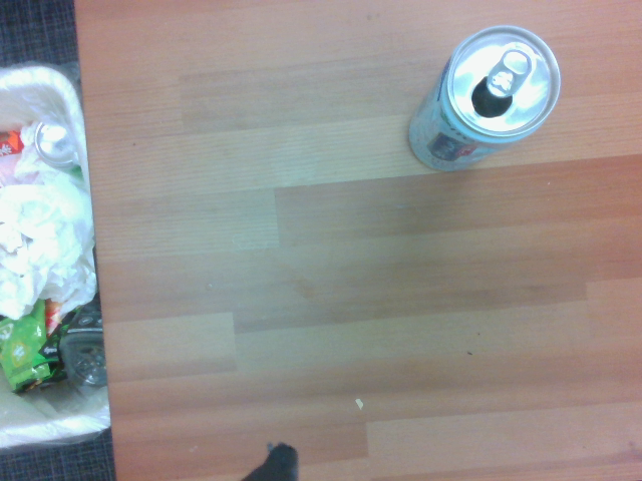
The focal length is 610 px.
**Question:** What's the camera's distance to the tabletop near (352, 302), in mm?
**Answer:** 418 millimeters

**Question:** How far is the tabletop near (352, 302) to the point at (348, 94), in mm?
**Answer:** 144 millimeters

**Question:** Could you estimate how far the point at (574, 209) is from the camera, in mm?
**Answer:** 418 millimeters

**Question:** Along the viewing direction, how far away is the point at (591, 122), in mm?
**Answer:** 419 millimeters

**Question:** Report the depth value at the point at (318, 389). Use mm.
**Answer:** 416 millimeters

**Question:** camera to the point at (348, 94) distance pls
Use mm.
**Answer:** 422 millimeters

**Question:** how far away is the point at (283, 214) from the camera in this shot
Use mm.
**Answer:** 421 millimeters

